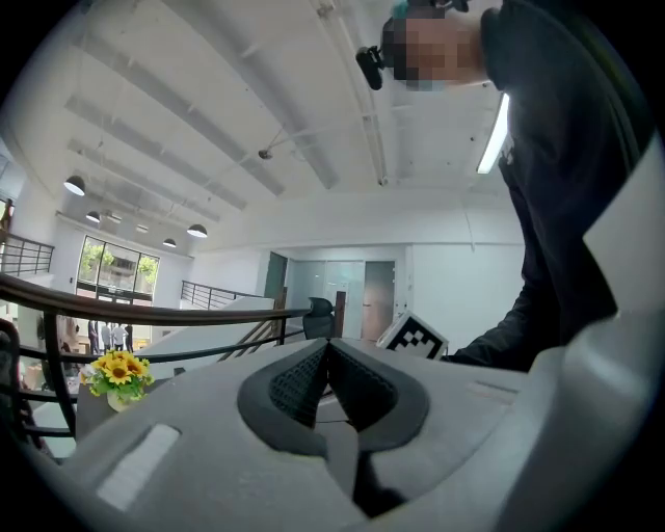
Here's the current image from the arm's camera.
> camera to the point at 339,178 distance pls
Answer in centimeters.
315.1
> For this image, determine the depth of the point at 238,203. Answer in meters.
4.124
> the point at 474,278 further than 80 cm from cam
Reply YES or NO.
YES
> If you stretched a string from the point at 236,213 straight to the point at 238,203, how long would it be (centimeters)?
52.2
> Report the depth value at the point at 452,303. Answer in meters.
2.078
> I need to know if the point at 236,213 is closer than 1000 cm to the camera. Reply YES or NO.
YES
